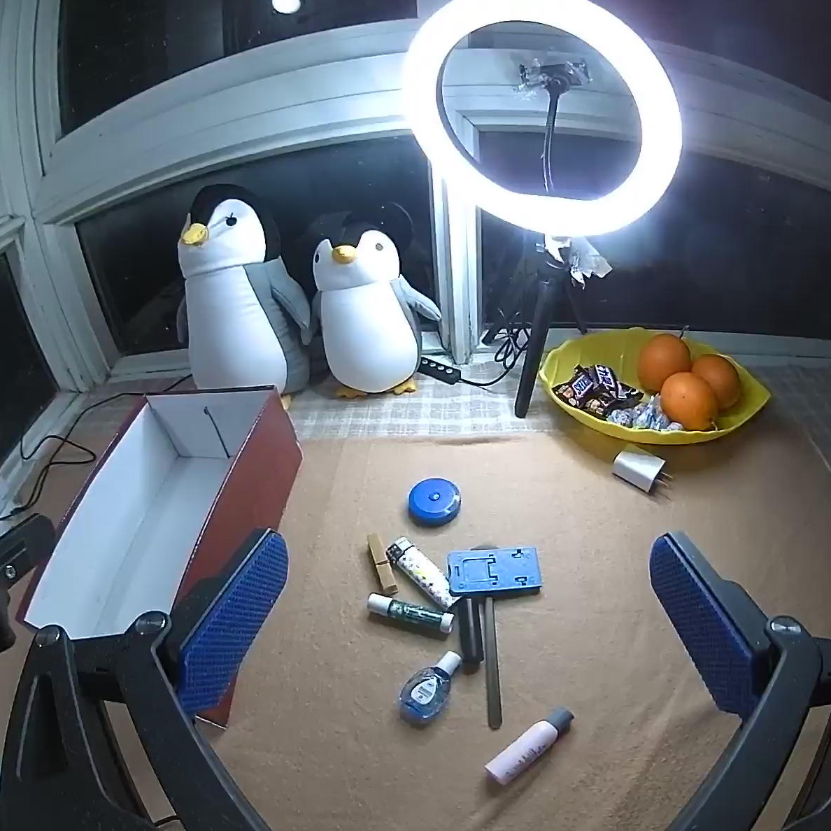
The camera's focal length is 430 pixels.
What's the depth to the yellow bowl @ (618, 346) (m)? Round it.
0.57 m

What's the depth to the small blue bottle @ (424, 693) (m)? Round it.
0.26 m

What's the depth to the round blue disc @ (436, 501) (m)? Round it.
0.40 m

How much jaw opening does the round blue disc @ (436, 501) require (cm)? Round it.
5 cm

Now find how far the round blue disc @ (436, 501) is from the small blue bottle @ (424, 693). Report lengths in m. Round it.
0.18 m

